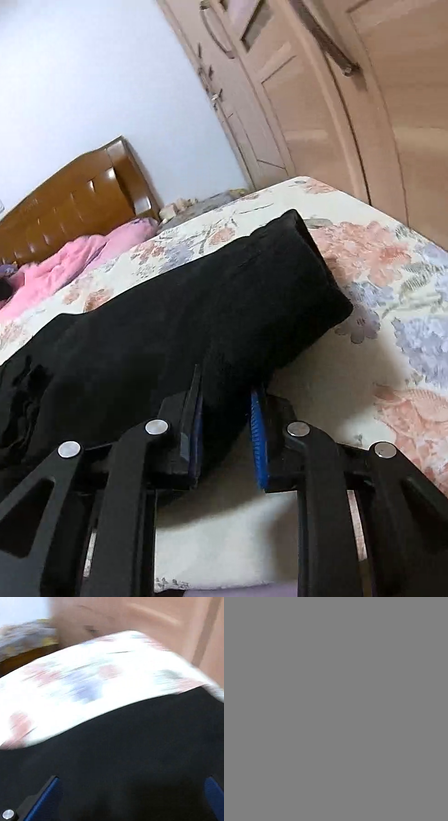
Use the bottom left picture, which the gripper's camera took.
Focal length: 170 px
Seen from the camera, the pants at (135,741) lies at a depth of 9.5 in.
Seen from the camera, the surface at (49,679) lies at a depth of 14.8 in.
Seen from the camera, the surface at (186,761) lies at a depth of 8.6 in.
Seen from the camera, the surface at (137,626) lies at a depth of 21.3 in.
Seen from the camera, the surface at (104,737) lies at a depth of 9.7 in.
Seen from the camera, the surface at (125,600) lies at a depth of 20.9 in.
